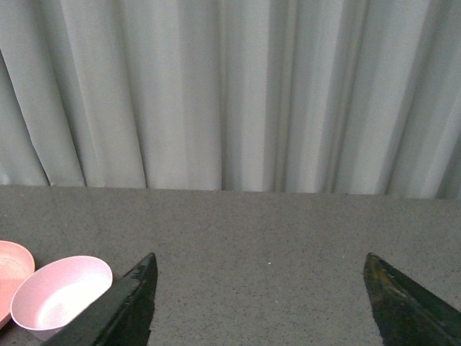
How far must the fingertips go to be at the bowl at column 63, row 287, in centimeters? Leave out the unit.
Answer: 43.7
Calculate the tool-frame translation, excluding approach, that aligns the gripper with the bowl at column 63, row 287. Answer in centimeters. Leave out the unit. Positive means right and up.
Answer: (-24.7, -27.3)
